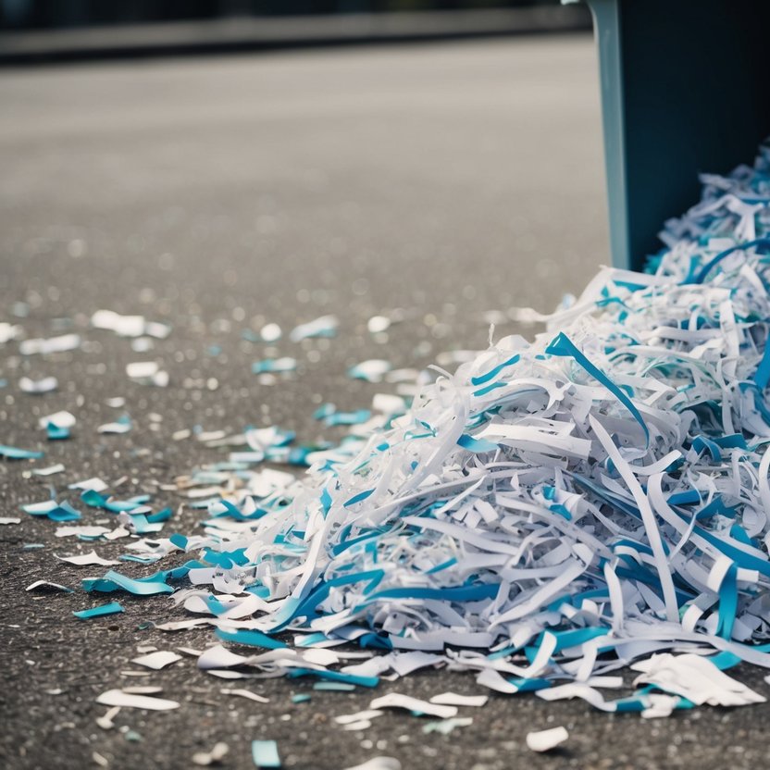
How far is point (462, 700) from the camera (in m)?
2.291
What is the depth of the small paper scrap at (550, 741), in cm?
216.0
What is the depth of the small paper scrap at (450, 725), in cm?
221.5
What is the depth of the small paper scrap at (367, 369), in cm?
471.5
